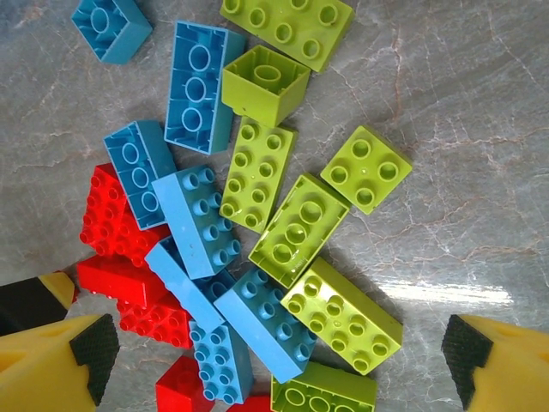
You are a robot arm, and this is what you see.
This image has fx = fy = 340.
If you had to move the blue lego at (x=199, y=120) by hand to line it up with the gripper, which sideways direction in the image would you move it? right
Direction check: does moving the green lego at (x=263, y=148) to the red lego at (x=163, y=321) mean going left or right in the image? left
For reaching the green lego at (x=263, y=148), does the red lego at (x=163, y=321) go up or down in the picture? up
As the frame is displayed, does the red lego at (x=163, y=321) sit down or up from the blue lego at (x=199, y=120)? down
